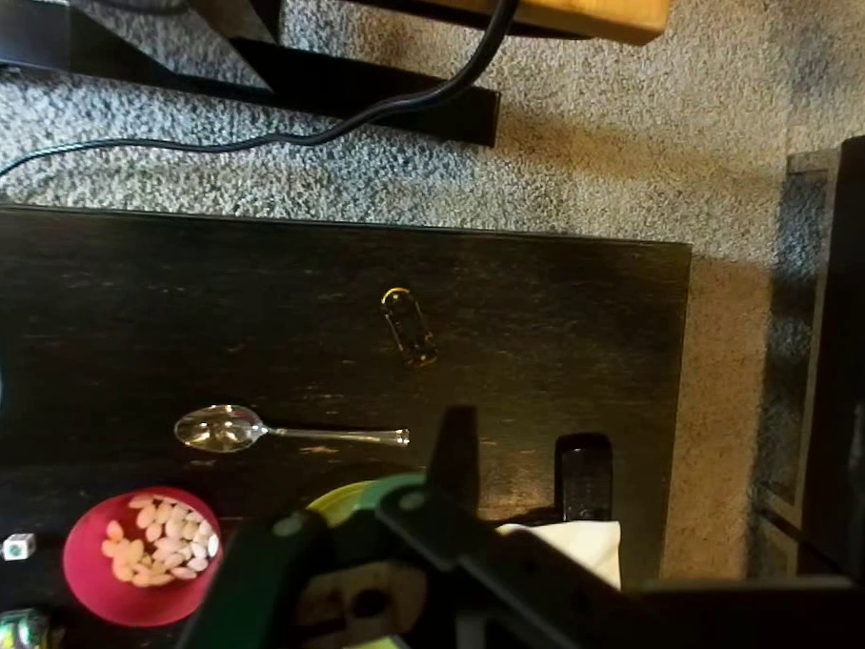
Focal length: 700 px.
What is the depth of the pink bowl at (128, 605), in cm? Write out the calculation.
True size ≈ 12.1 cm
Opposite edges: (130, 492), (157, 626)
Size in pixels = √((157 - 130)² + (626 - 492)²) = 137 px
Depth = focal length × true size / size in pixels = 700 × 12.1 / 137 = 61.8 cm
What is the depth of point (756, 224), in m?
1.129
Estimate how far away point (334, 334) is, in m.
0.624
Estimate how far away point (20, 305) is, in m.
0.570
